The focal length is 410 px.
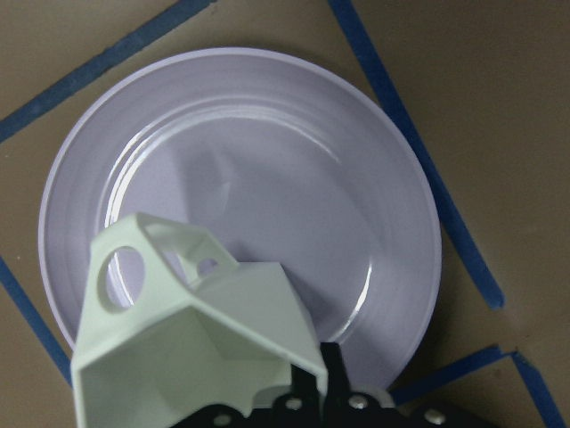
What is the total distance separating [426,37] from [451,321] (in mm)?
149

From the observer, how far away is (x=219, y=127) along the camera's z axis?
0.213 metres

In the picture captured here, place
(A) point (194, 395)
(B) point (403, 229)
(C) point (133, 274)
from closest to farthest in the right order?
(A) point (194, 395)
(B) point (403, 229)
(C) point (133, 274)

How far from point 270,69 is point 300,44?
0.025 metres

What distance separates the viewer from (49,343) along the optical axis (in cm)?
24.7

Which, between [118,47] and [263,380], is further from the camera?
[118,47]

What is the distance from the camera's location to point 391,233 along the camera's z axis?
211 millimetres

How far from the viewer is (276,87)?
20.1 centimetres

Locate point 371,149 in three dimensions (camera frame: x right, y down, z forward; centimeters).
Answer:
(4.1, -3.1, 20.2)

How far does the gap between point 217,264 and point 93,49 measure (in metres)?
0.130

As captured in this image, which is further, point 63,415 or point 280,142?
point 63,415

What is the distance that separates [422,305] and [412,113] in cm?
9.5

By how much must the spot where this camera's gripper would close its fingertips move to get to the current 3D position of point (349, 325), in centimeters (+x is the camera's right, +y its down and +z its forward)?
(2.1, 0.3, 6.4)

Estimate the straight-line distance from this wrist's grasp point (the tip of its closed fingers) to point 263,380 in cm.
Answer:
3.5

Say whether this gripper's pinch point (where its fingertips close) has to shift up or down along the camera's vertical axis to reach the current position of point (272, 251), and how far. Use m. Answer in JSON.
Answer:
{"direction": "up", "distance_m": 0.038}

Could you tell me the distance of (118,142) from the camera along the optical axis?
0.695ft

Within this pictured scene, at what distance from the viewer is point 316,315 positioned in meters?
0.226

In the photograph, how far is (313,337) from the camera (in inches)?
6.07

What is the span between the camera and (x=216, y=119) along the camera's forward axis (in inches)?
8.34

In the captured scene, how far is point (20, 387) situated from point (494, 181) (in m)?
0.302

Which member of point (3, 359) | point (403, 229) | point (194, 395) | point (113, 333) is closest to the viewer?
point (113, 333)

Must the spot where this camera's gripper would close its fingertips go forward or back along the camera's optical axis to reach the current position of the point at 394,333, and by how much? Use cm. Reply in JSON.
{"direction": "forward", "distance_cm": 5.2}

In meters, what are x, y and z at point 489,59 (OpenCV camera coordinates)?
(0.098, -0.075, 0.201)

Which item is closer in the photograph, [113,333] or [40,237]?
[113,333]

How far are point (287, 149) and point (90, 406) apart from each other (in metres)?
0.140

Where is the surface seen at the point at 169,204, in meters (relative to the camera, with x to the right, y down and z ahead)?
(-0.064, -0.005, 0.222)

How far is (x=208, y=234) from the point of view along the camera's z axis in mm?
218
